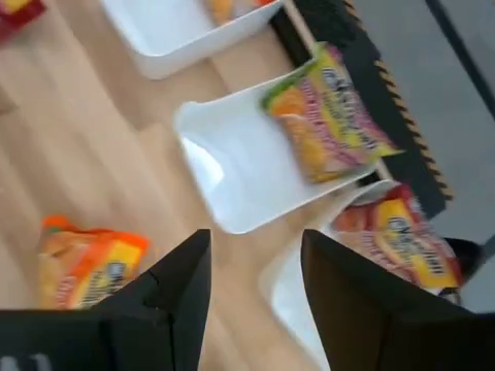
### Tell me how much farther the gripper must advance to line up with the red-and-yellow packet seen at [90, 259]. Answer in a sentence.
Moving straight along its axis, the tool tip reaches the level of the red-and-yellow packet seen at [90, 259] after 18.6 centimeters.

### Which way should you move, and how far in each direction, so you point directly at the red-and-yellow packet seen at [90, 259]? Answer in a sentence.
Aiming the tool tip at the red-and-yellow packet seen at [90, 259] without moving forward requires 14.5 centimeters left and 12.6 centimeters down.

